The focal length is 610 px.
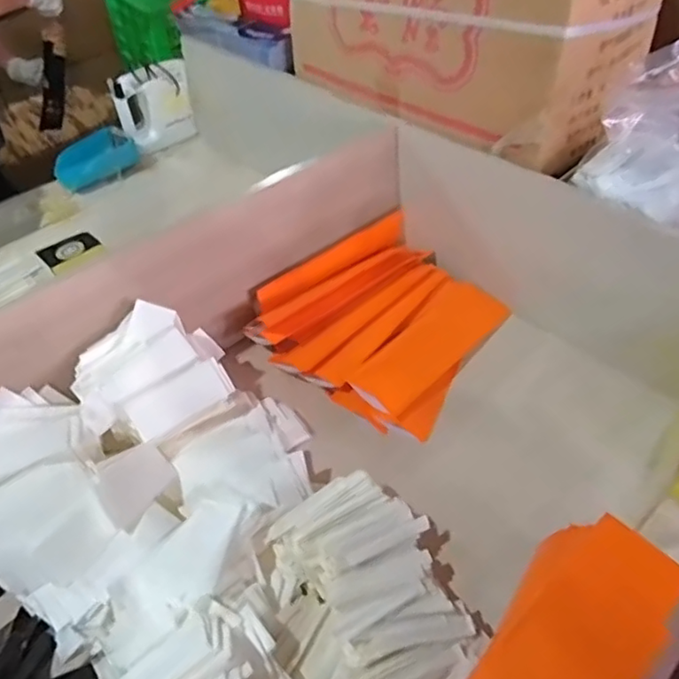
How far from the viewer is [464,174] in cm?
80.9

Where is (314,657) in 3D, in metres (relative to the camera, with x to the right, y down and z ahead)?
(-0.021, 0.266, 0.509)

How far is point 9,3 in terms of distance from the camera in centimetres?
127.5

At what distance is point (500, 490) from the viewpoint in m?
0.676

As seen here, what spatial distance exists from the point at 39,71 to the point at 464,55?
137.1 cm

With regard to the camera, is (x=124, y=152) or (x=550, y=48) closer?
(x=550, y=48)

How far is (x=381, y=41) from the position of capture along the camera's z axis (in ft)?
2.636

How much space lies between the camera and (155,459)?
62.3 cm

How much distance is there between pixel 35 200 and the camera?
1.092 m

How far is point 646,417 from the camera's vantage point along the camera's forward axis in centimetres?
70.3

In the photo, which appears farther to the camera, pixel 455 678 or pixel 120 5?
pixel 120 5

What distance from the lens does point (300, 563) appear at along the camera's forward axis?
56.5cm

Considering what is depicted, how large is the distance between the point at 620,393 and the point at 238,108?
0.794m

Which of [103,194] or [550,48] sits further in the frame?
[103,194]

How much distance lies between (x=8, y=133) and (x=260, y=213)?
1.527 metres

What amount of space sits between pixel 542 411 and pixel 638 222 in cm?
24.2

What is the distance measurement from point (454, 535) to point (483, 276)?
1.349 feet

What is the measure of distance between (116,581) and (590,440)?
1.711ft

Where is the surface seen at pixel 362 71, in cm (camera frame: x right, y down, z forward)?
(3.3, -38.0, 86.1)

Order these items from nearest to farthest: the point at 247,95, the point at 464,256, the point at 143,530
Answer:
the point at 143,530 < the point at 464,256 < the point at 247,95

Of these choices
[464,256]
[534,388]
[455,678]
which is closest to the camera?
[455,678]

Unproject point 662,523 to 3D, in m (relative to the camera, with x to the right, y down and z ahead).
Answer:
(0.332, 0.189, 0.625)

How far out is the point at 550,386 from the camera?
2.457 ft
